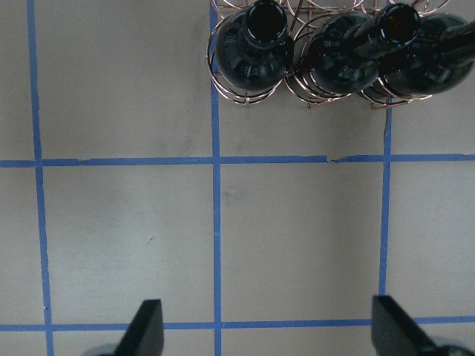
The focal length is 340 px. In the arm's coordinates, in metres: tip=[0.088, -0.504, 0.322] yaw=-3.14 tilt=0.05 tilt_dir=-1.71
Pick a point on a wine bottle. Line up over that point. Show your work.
Wine bottle: at (254, 44)
Where the gripper would land: (247, 210)
Error right in the image ≈ 0.000 m
Error up in the image ≈ 0.142 m
Image right, in the arm's axes = (cos(yaw), sin(yaw)) = (cos(-3.14), sin(-3.14)) = (-1.000, -0.002)
Image up, in the arm's axes = (-sin(yaw), cos(yaw)) = (0.002, -1.000)
Move = error right × image right + error up × image up = 0.000 × (-1.000, -0.002) + 0.142 × (0.002, -1.000) = (0.000, -0.142) m
New position = tip + move = (0.088, -0.504) + (0.000, -0.142) = (0.088, -0.646) m
Length of the move = √(0.000² + (-0.142)²) = 0.142 m
Lined up to begin with (within 0.02 m)? 0.142 ≥ 0.02, so no
